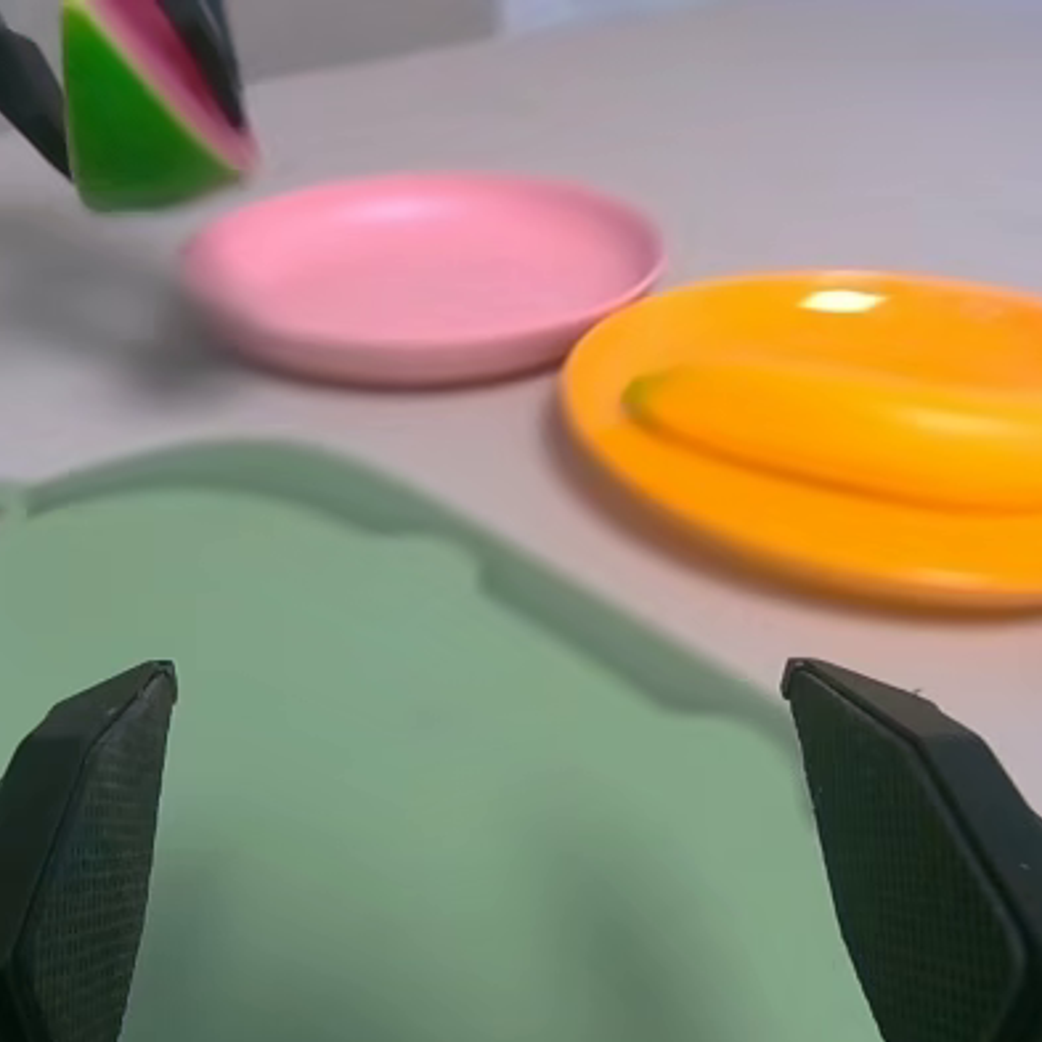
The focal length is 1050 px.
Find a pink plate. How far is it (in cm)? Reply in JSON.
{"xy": [417, 277], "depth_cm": 43.7}
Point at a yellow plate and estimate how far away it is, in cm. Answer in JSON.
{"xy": [929, 330], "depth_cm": 36.1}
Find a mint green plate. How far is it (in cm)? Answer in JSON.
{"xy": [489, 863], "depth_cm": 20.6}
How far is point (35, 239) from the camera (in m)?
0.51
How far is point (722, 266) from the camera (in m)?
0.45
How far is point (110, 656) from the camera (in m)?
0.26
